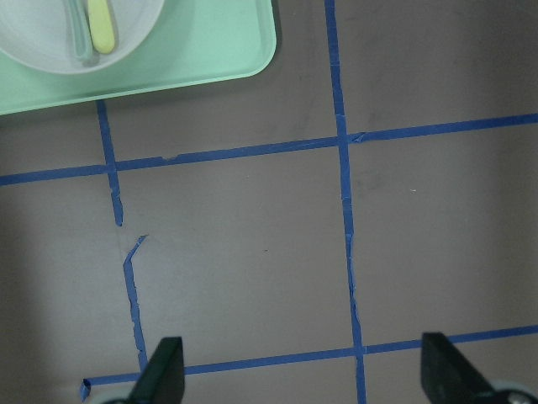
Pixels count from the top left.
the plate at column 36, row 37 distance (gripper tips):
40 centimeters
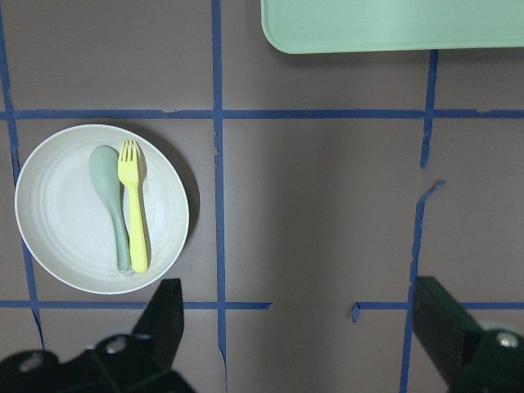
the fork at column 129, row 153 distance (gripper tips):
33 centimeters
